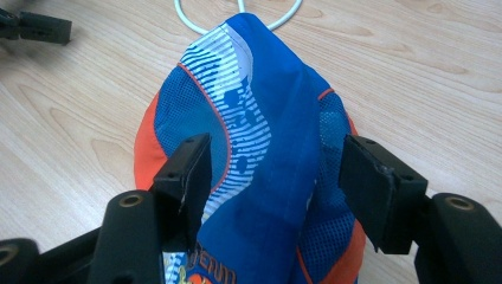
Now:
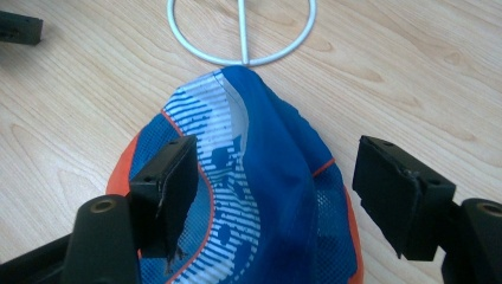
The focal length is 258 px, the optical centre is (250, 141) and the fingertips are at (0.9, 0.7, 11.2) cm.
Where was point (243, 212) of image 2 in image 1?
[256, 139]
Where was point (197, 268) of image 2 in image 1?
[220, 193]
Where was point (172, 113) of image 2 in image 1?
[187, 63]
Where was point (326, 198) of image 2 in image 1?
[329, 118]
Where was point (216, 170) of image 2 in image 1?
[229, 109]
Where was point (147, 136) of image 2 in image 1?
[167, 86]
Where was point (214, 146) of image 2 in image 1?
[225, 89]
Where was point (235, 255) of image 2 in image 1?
[253, 176]
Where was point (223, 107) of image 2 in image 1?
[230, 53]
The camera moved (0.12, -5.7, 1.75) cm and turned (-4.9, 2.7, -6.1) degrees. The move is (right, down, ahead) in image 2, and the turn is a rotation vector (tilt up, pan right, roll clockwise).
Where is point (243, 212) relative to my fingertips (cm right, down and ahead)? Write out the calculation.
Match in image 1: (256, 139)
Lens distortion: small
With the camera's turn undone = (256, 139) rotated by (4.9, -2.7, 6.1) degrees = (245, 117)
Shift in y = 117 - 212 = -95 px
Pixels from centre = 117 - 141 = -24 px
Depth = (focal length * move down - pixels from centre * move ahead) / shift = (258 * (-5.7) - (-24) * 1.75) / (-95) = (-1470.6 - (-42)) / (-95) = -1428.6 / (-95) = 15.0 cm
Right of the camera = (x - centre x) * depth / focal length = (243 - 250) * 15.0 / 258 = -0.4 cm
Down from the camera = (y - centre y) * depth / focal length = (212 - 141) * 15.0 / 258 = 4.1 cm
Offset = (right, down, depth) - fingertips = (-0.4, 4.1, 15.0) - (0.9, 0.7, 11.2) = (-1.3, 3.4, 3.8) cm
Between the fingers? no
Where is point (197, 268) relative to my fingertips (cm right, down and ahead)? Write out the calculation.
Match in image 1: (220, 193)
Lens distortion: small
With the camera's turn undone = (220, 193) rotated by (4.9, -2.7, 6.1) degrees = (204, 167)
Shift in y = 167 - 268 = -101 px
Pixels from centre = 167 - 141 = 26 px
Depth = (focal length * move down - pixels from centre * move ahead) / shift = (258 * (-5.7) - 26 * 1.75) / (-101) = (-1470.6 - 45.5) / (-101) = -1516.1 / (-101) = 15.0 cm
Right of the camera = (x - centre x) * depth / focal length = (197 - 250) * 15.0 / 258 = -3.1 cm
Down from the camera = (y - centre y) * depth / focal length = (268 - 141) * 15.0 / 258 = 7.4 cm
Offset = (right, down, depth) - fingertips = (-3.1, 7.4, 15.0) - (0.9, 0.7, 11.2) = (-4.0, 6.7, 3.8) cm
Between the fingers? no
